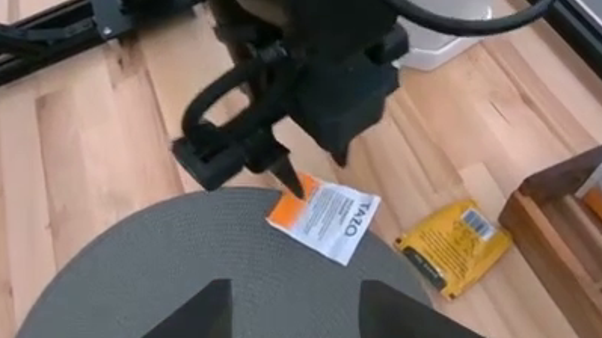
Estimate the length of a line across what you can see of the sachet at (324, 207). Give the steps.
Actual span ≈ 6.2 cm
Endpoints: (304, 245), (337, 184)
Span in pixels = sqrt((337 - 304)^2 + (245 - 184)^2) = 69 px
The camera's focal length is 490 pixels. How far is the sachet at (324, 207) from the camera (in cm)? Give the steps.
Distance = focal length * actual span / span in pixels = 490 * 6.2 / 69 = 44.0 cm
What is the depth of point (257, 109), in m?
0.309
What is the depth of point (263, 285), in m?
0.408
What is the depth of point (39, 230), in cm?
48.1
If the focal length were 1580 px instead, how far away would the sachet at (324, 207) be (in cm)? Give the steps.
Distance = focal length * actual span / span in pixels = 1580 * 6.2 / 69 = 142.0 cm
